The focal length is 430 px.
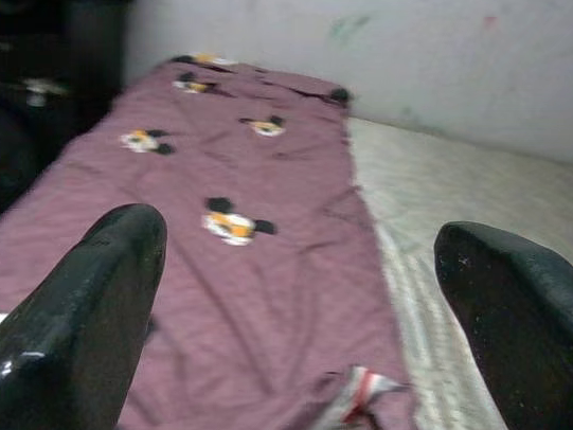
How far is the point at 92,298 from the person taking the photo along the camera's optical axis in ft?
0.209

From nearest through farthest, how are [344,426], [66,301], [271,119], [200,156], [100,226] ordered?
[66,301] < [100,226] < [344,426] < [200,156] < [271,119]

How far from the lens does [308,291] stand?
0.642 m

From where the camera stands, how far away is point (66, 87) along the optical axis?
1099 mm

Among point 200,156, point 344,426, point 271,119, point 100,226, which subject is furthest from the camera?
point 271,119

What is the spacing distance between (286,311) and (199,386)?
0.168 metres

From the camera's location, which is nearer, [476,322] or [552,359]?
[552,359]

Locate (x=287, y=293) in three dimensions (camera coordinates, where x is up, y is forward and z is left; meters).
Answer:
(-0.115, 0.633, -0.001)

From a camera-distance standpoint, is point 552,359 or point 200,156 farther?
point 200,156

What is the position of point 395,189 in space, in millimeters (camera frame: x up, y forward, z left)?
(63, 1060, -265)

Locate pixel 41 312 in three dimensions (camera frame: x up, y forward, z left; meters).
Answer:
(-0.014, 0.059, 0.034)

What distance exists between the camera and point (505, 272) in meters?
0.078

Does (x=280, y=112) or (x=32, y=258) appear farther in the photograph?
(x=280, y=112)

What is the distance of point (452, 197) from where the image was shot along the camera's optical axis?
1.094 m

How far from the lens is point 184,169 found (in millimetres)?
873

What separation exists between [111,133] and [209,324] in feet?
1.883

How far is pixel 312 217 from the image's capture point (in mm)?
816

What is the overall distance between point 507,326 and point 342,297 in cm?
57.2

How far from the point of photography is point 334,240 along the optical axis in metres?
0.767

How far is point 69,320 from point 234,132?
3.375 ft

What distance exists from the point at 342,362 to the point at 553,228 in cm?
80.3

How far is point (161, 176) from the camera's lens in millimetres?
836

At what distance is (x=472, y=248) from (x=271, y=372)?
18.06 inches
